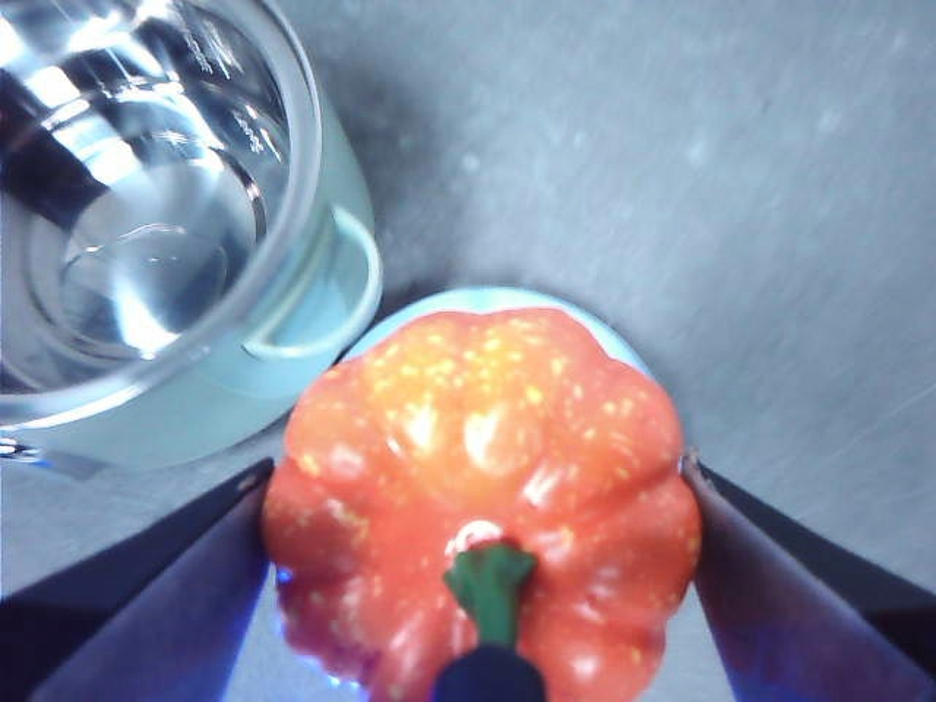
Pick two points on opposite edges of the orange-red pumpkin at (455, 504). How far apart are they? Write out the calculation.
True size ≈ 7.3 cm
Edge pixels: (265, 504), (695, 504)
Size in the image = 695 − 265 = 430 px
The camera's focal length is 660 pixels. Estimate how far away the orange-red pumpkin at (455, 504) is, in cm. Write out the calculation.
Depth = focal length × true size / size in the image = 660 × 7.3 / 430 = 11.2 cm
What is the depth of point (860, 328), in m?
0.391
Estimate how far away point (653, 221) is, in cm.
41.2
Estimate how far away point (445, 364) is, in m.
0.111
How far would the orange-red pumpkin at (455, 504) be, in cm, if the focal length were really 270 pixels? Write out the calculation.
Depth = focal length × true size / size in the image = 270 × 7.3 / 430 = 4.6 cm
